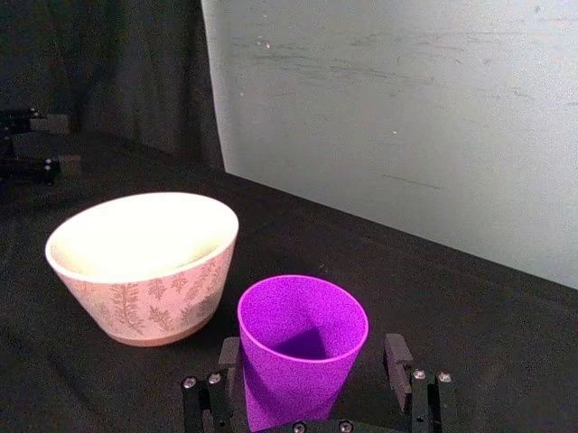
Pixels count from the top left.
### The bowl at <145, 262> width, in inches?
5.1 in

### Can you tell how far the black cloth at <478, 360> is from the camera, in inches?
11.0 in

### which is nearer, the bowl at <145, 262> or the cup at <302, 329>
the cup

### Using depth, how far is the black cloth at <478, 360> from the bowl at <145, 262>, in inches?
11.6 in

